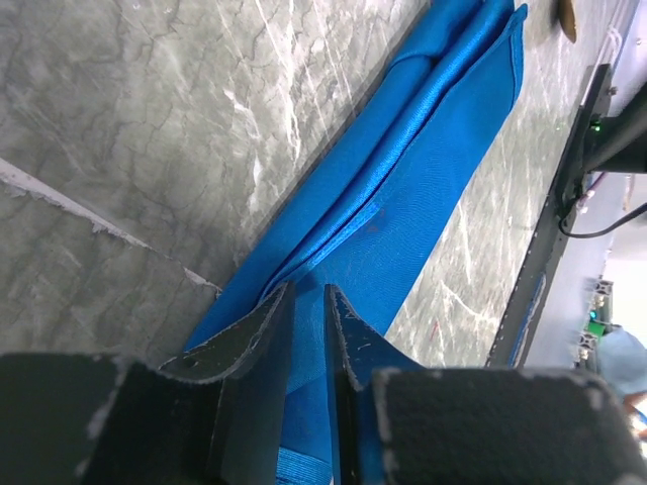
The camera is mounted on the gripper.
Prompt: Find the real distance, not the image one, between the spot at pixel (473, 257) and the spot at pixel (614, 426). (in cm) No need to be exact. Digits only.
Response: 28

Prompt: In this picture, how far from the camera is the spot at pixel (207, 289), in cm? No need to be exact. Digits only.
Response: 13

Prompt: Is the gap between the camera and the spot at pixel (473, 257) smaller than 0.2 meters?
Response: no

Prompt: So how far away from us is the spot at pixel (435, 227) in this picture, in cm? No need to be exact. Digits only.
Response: 22

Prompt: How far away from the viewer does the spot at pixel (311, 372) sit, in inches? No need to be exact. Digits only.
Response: 7

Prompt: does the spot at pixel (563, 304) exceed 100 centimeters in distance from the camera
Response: no

